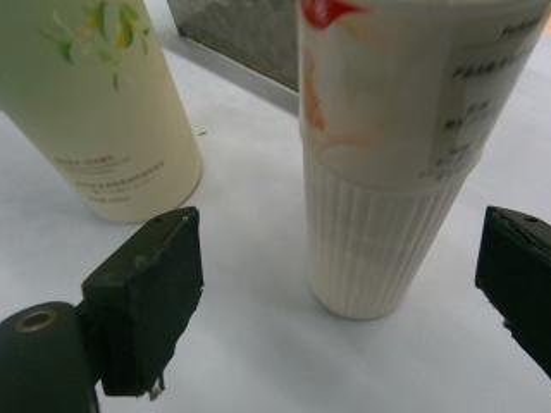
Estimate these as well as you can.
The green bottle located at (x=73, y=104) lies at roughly 16.4 cm from the camera.
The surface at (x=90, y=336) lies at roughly 6.6 cm from the camera.
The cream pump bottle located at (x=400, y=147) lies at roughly 9.3 cm from the camera.
